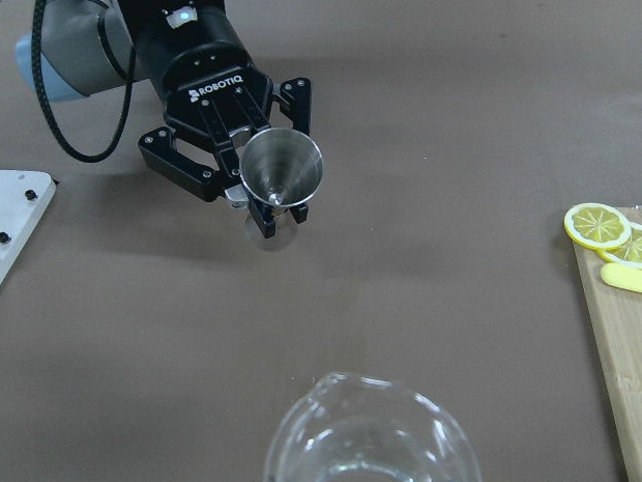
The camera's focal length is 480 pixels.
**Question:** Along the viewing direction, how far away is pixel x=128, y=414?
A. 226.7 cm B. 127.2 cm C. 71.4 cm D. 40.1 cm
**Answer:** D

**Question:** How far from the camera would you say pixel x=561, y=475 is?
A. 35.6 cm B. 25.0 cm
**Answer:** A

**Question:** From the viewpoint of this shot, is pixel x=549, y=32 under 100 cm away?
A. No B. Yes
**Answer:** B

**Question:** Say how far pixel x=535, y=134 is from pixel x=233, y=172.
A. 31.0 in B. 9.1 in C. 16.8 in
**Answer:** C

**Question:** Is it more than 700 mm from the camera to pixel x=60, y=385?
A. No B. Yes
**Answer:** A

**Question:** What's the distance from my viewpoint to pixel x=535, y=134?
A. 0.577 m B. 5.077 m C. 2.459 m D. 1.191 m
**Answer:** A

